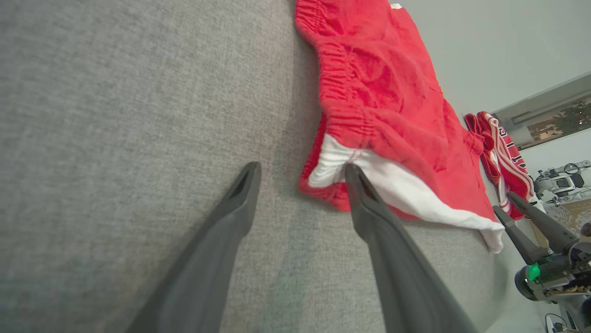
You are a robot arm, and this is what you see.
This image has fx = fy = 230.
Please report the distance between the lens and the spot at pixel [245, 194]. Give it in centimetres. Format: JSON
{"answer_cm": 8.1}
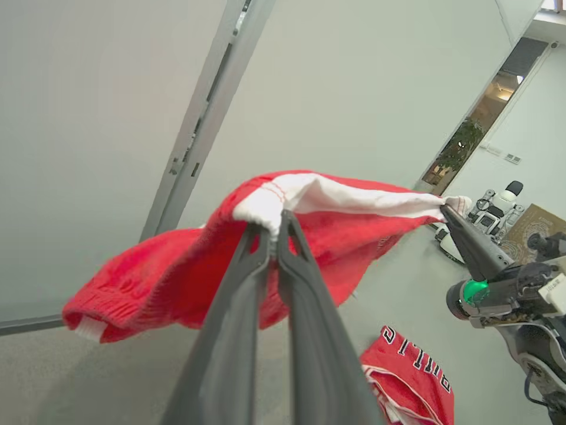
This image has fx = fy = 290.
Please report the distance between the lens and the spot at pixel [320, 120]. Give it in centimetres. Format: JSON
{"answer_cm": 68.0}
